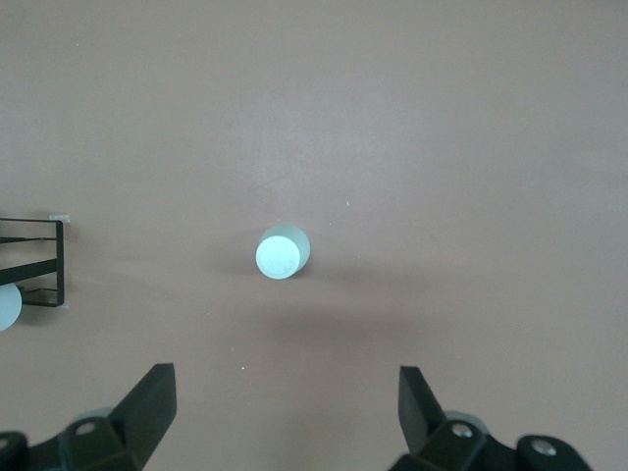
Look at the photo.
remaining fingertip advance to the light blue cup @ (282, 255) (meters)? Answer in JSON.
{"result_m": 0.322}
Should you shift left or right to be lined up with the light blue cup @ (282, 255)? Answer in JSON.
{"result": "left"}
